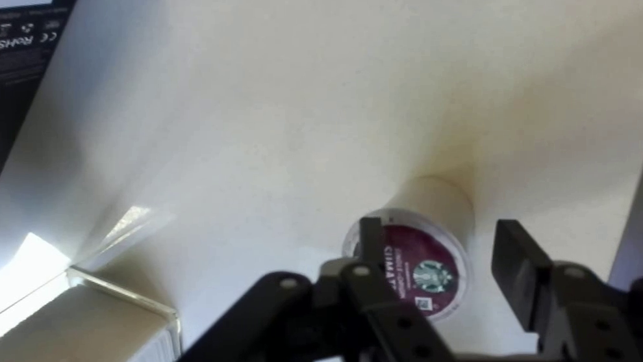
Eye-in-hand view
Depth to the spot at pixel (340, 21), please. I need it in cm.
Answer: The spot at pixel (340, 21) sits about 19.3 cm away.
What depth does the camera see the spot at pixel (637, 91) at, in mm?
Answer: 156 mm from the camera.
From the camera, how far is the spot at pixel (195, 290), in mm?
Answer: Maybe 302 mm.
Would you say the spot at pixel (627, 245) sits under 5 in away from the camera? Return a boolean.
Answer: false
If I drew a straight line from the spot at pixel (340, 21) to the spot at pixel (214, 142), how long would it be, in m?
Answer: About 0.094 m.
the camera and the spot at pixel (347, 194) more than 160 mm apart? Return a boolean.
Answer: true
